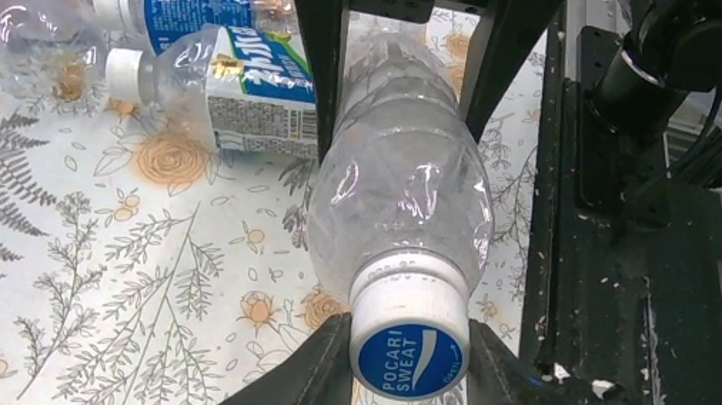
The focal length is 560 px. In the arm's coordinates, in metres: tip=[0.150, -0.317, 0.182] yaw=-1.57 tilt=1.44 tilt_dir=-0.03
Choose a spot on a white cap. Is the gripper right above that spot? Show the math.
White cap: at (410, 295)
Where the gripper would land: (411, 332)
Gap right in the picture ≈ -0.005 m
Gap up in the picture ≈ 0.000 m
Picture right, in the arm's axes = (cos(yaw), sin(yaw)) = (cos(-1.57), sin(-1.57)) = (0.001, -1.000)
Picture up, in the arm's axes = (-sin(yaw), cos(yaw)) = (1.000, 0.001)
Move = gap right · picture right + gap up · picture up = -0.005 · (0.001, -1.000) + 0.000 · (1.000, 0.001) = (0.000, 0.005) m
New position = tip + move = (0.150, -0.317) + (0.000, 0.005) = (0.150, -0.312) m
Distance to move = √(0.000² + 0.005²) = 0.005 m
Lined up (within 0.02 m)? 0.005 < 0.02, so yes
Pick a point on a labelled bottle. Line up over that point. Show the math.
Labelled bottle: at (233, 84)
Where the gripper would land: (411, 332)
Gap right in the picture ≈ -0.085 m
Gap up in the picture ≈ 0.184 m
Picture right, in the arm's axes = (cos(yaw), sin(yaw)) = (cos(-1.57), sin(-1.57)) = (0.001, -1.000)
Picture up, in the arm's axes = (-sin(yaw), cos(yaw)) = (1.000, 0.001)
Move = gap right · picture right + gap up · picture up = -0.085 · (0.001, -1.000) + 0.184 · (1.000, 0.001) = (0.184, 0.085) m
New position = tip + move = (0.150, -0.317) + (0.184, 0.085) = (0.334, -0.232) m
Distance to move = √(0.184² + 0.085²) = 0.203 m
Lined up before the move (within 0.02 m)? 0.203 ≥ 0.02, so no
